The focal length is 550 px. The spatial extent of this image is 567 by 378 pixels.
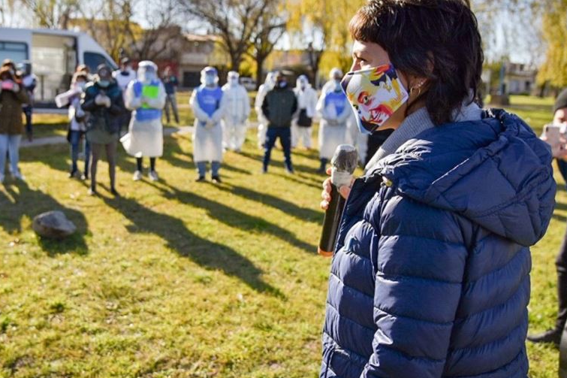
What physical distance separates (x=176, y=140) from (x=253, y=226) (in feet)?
26.8

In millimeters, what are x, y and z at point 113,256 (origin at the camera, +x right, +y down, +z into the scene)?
(-1772, 705, 5794)

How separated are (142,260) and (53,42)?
1414 cm

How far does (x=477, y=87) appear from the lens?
1554 mm

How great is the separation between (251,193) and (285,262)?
3.39 metres

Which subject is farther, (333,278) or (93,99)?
(93,99)

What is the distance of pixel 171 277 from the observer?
5271 mm

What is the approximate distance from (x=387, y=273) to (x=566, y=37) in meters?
20.7

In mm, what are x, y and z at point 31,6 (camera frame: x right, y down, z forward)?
(-13707, -9943, 29895)

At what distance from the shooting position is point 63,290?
4836mm

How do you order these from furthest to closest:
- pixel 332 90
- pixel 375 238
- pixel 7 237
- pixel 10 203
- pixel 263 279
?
pixel 332 90 → pixel 10 203 → pixel 7 237 → pixel 263 279 → pixel 375 238

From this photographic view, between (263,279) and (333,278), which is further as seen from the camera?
(263,279)

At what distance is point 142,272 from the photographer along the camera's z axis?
5.37m

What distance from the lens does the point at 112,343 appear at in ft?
13.0

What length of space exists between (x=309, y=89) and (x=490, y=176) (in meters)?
12.5

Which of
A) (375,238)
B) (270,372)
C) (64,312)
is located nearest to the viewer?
(375,238)

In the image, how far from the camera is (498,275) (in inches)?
57.5

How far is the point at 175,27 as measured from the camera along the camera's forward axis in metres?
36.0

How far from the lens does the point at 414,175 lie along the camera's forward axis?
1315 mm

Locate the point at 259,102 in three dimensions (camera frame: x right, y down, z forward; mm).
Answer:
(-514, -1848, 11816)

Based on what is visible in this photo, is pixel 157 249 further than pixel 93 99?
No

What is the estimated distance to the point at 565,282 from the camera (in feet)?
13.7

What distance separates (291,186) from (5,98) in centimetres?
477
